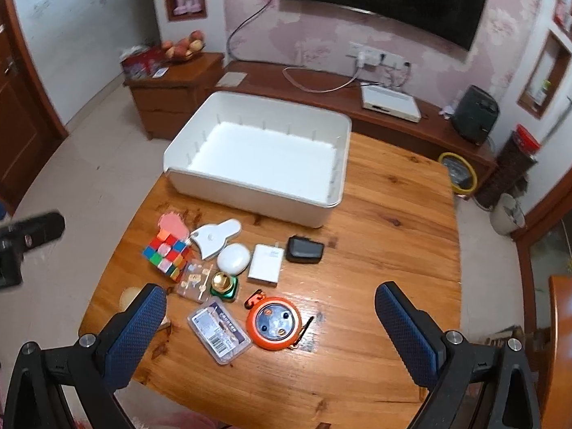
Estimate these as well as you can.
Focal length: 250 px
Which way would a fan aimed from the orange round reel at the colour cube at pixel (167, 252) push the air, right or left as seen by the camera?
left
After releasing the white charger block at pixel (266, 259), which way in the camera image should the wrist move to get to the colour cube at pixel (167, 252), right or left?
left
A caption banner slides in from one edge of the photo. From which edge, top or bottom, must it come to cover the colour cube at pixel (167, 252) before the orange round reel?
top
Would the colour cube at pixel (167, 252) have a smaller row number than the orange round reel in an image array where row 0 is the top?
yes
